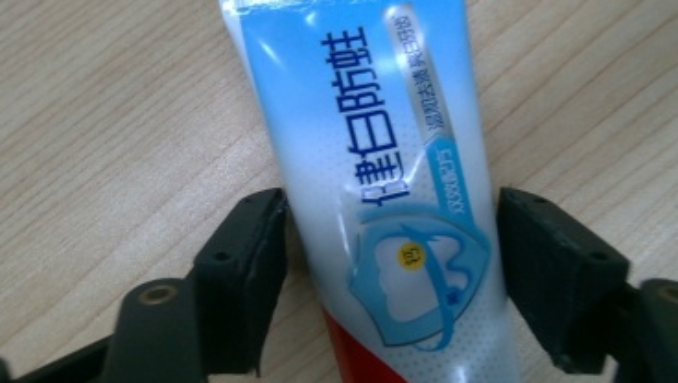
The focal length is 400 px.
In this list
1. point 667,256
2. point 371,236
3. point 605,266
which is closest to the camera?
point 605,266

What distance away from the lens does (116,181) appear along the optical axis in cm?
10.8

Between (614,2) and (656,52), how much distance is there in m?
0.02

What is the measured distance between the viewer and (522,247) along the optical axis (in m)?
0.08

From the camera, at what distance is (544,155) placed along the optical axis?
0.10 m

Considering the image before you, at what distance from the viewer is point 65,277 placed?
0.11m

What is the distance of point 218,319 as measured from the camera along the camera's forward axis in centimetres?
6.6

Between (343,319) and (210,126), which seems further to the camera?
(210,126)

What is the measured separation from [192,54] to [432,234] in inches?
3.00

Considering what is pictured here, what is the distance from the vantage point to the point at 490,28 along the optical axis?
0.334 ft

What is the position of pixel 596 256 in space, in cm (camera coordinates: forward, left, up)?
(6.4, -4.2, -1.1)

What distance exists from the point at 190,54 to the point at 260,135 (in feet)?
0.09

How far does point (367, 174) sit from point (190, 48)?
60mm

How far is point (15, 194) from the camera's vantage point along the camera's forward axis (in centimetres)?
11.0

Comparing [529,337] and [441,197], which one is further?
[529,337]

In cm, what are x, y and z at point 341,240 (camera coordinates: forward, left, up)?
(8.4, -0.1, -1.0)

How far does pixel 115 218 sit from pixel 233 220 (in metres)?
0.05

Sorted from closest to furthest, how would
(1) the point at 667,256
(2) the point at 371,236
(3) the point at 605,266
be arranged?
(3) the point at 605,266 < (2) the point at 371,236 < (1) the point at 667,256

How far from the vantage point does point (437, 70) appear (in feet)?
0.29

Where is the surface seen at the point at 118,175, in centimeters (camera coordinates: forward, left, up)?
(10.8, 5.9, 0.4)

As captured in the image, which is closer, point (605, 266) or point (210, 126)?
point (605, 266)

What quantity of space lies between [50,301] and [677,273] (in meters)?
0.17

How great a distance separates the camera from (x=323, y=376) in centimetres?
11.0
